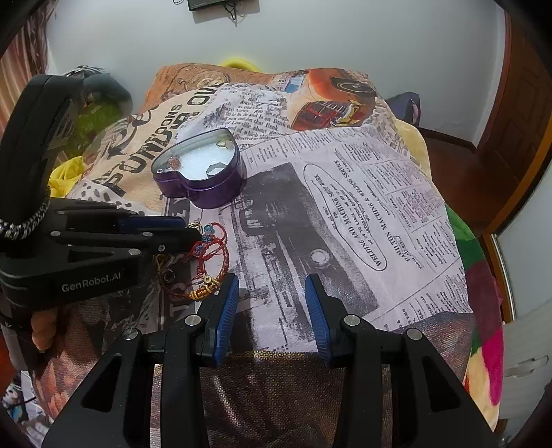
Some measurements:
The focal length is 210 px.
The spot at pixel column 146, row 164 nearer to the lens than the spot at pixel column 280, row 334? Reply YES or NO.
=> NO
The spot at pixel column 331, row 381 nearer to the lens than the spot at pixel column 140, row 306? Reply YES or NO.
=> YES
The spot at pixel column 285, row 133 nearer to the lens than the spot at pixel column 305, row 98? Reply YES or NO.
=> YES
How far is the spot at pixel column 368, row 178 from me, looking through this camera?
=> 19.8 centimeters
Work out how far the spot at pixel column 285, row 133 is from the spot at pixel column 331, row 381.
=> 26.6 centimeters
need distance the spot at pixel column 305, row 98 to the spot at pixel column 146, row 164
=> 26.6 centimeters
